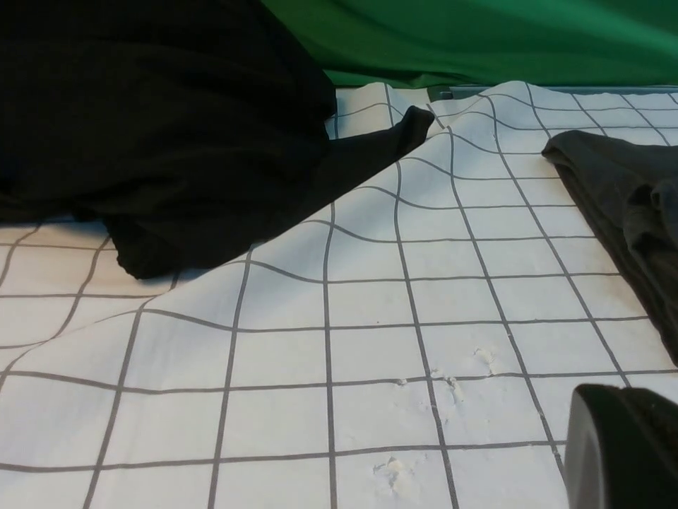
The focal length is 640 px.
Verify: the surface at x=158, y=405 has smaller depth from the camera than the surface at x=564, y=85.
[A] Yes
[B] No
A
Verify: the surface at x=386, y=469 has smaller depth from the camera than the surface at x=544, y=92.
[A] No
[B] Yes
B
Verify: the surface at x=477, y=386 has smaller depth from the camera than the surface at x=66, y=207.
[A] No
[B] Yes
B
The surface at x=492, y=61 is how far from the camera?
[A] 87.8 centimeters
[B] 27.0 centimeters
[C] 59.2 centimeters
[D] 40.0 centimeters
C
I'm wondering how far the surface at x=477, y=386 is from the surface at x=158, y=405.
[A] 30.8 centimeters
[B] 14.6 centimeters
B
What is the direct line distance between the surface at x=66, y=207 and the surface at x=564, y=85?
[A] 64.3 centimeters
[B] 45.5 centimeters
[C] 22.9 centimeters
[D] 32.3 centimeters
B
